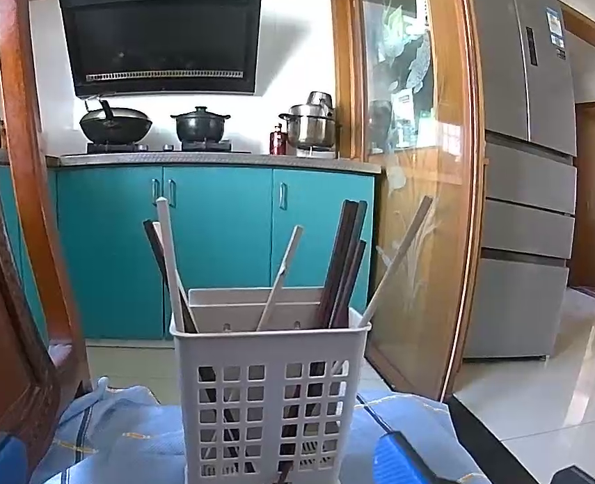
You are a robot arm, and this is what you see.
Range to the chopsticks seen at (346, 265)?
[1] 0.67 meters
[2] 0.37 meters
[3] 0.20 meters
2
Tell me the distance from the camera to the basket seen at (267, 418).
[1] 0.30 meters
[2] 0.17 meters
1
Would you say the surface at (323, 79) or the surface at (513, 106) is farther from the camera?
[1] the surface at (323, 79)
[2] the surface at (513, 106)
1
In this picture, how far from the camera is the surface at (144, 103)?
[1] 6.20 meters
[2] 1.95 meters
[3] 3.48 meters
2
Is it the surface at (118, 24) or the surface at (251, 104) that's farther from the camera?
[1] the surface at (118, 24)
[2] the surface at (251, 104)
2
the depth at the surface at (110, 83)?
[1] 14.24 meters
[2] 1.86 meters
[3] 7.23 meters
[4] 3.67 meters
2
